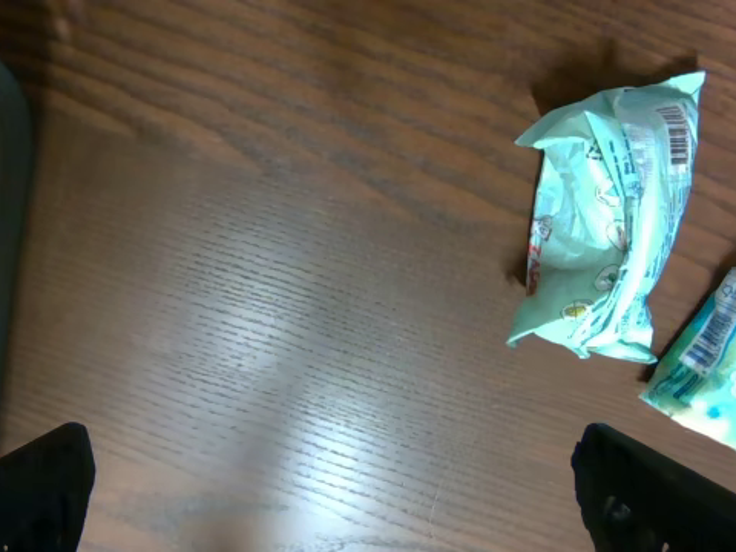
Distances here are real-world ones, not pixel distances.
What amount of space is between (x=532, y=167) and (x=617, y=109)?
4.5cm

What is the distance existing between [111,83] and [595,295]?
230 mm

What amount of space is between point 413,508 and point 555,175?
0.645ft

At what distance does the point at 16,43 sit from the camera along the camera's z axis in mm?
212

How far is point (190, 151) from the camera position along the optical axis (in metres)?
0.228

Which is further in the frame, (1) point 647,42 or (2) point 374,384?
(2) point 374,384

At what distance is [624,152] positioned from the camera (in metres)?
0.190

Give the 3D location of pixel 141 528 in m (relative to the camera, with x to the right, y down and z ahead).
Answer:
(-0.138, 0.154, 0.292)

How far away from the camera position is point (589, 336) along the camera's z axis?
215 mm

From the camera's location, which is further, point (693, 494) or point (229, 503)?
point (229, 503)

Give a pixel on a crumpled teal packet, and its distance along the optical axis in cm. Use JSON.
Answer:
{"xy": [611, 215], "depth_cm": 20.0}

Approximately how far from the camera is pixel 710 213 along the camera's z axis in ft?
0.784

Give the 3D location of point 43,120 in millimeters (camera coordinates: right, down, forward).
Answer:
(-153, -74, 222)

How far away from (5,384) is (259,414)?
14.6 centimetres

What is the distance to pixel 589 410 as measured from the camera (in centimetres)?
26.9

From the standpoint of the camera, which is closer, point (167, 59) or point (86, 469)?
point (86, 469)

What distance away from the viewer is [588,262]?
0.694ft

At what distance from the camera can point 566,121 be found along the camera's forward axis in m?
0.193
